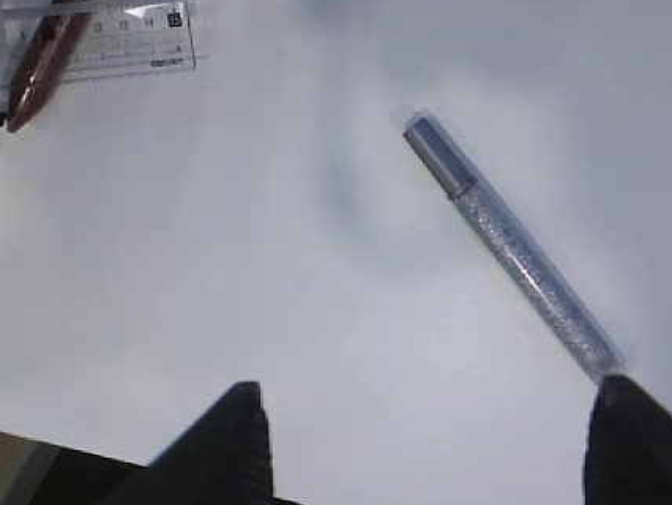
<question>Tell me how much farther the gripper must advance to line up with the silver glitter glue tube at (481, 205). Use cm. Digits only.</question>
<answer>17.8</answer>
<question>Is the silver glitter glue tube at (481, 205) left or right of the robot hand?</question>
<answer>right</answer>
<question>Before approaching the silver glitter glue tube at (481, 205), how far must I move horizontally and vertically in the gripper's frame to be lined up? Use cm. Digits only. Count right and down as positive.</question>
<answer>(2.6, 3.9)</answer>
